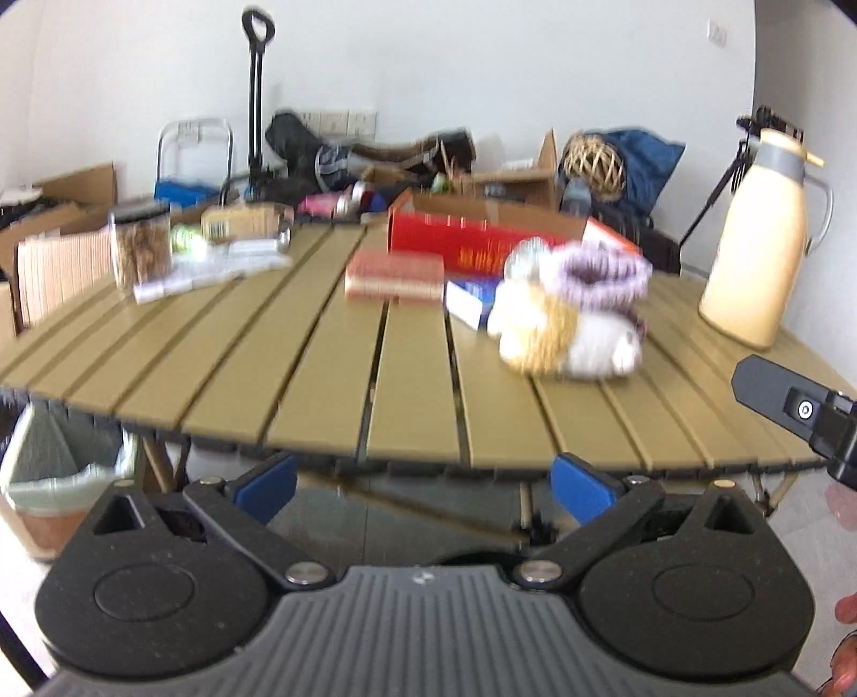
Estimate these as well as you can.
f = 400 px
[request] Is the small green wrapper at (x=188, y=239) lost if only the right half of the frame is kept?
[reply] Yes
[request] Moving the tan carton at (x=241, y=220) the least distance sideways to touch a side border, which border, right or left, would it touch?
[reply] Left
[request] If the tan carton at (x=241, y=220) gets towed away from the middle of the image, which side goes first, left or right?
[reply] Left
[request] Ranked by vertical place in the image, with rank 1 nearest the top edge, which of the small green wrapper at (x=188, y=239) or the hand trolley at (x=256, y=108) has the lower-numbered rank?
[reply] The hand trolley
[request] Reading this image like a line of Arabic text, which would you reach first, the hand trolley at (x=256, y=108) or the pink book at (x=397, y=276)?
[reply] The pink book
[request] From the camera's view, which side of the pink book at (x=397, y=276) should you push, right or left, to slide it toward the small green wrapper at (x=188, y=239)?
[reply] Right
